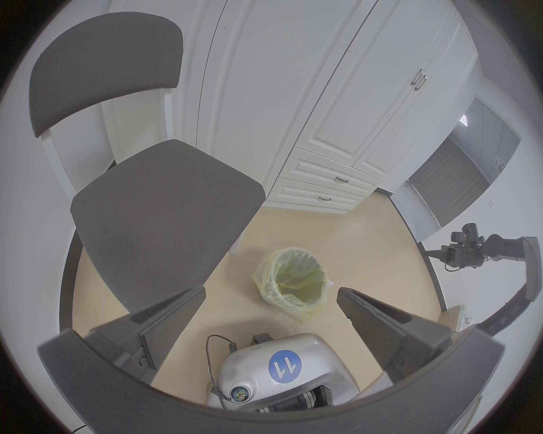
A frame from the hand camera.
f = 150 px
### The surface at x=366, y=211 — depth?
58.9 inches

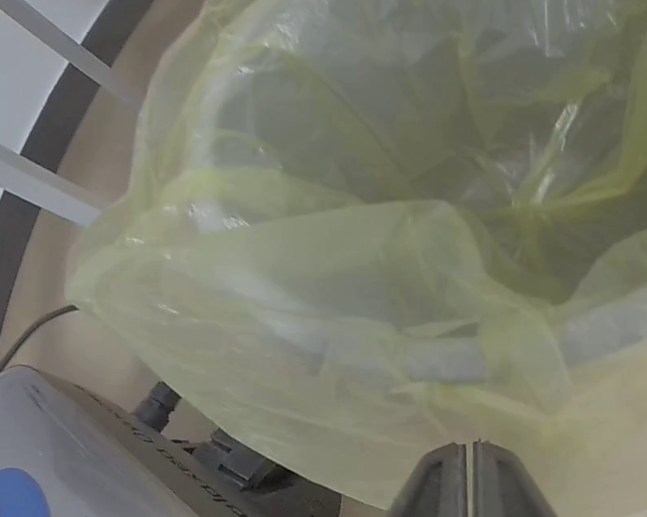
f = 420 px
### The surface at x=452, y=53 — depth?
7.7 inches

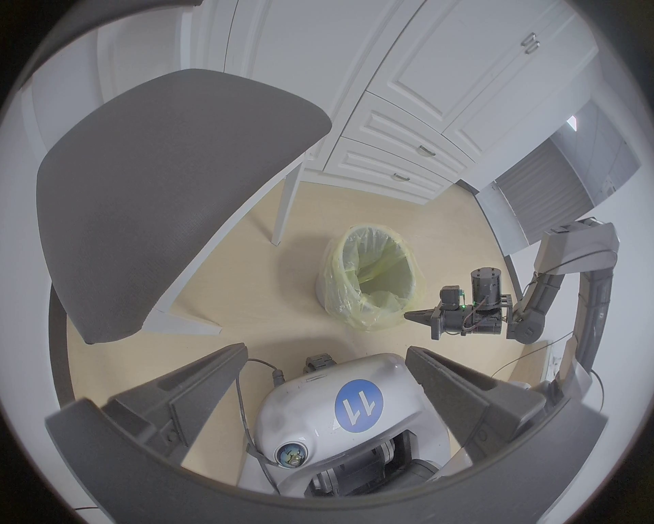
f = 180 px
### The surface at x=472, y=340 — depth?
32.9 inches

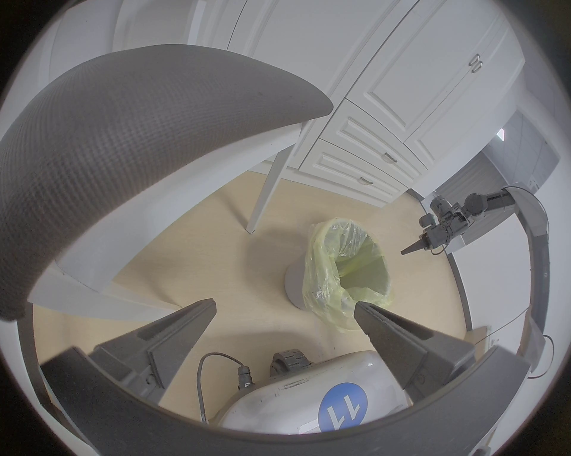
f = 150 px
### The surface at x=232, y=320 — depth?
14.3 inches

